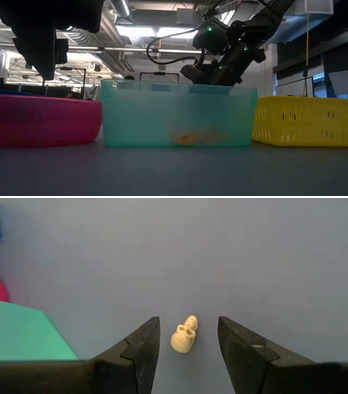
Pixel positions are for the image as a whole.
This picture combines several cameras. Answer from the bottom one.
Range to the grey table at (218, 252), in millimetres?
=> 131 mm
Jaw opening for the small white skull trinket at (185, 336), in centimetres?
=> 1.4 cm
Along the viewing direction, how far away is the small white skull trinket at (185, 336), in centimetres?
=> 11.7 cm
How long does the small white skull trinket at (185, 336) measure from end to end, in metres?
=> 0.027 m
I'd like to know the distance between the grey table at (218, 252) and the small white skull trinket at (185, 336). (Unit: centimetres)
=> 6.6 cm
